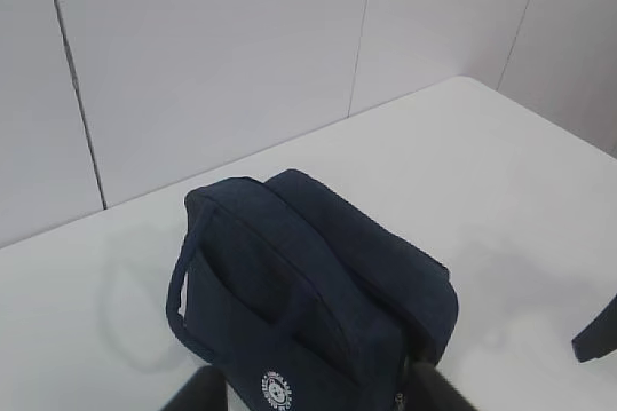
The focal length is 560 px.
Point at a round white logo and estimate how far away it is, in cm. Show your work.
Pixel: (276, 389)
Endpoints: (263, 378), (290, 404)
Apparent size = √((290 - 263)² + (404 - 378)²) = 37 px
Physical size ≈ 3.0 cm
Distance from the camera = focal length × physical size / apparent size = 560 × 3.0 / 37 = 45.4 cm
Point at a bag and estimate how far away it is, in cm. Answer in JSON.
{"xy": [311, 306], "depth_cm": 38.2}
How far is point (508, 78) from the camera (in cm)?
108.3
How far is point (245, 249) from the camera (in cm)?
42.5
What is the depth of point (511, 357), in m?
0.595
